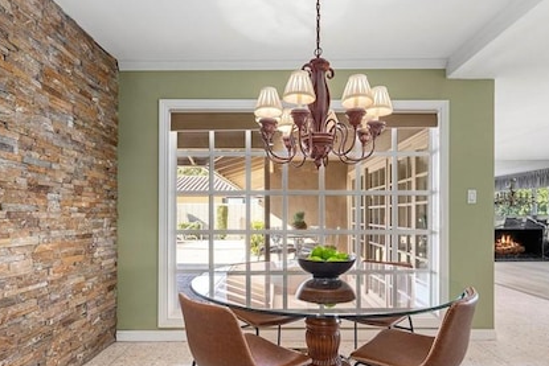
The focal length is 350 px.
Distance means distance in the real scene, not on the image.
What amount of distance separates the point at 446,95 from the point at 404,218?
43.9 inches

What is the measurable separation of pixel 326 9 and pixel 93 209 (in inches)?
83.1

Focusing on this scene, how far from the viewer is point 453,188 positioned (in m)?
2.87

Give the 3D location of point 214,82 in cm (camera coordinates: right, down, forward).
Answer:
(-49, -83, 307)

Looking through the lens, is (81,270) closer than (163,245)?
Yes

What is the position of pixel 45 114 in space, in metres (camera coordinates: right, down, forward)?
(-1.32, -0.38, 2.14)

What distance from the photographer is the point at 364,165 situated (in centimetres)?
319

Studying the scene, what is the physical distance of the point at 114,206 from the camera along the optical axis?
293 cm

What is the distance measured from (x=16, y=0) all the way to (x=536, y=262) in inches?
372

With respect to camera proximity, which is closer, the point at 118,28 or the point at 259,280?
the point at 259,280

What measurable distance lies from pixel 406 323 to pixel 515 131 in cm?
388

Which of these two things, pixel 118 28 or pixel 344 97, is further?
pixel 118 28

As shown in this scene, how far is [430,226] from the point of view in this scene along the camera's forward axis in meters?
2.99

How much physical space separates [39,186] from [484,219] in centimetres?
322

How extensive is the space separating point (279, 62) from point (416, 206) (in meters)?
1.74

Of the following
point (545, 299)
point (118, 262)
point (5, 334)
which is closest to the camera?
point (5, 334)

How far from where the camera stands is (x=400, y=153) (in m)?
3.11

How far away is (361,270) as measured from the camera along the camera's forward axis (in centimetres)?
222

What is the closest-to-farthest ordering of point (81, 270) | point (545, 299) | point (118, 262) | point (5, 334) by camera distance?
point (5, 334), point (81, 270), point (118, 262), point (545, 299)

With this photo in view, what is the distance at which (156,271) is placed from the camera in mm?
2920

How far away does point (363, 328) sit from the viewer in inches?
111

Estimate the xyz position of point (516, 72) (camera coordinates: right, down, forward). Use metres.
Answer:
(2.05, -0.92, 2.91)

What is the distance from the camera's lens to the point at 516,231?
25.6 feet
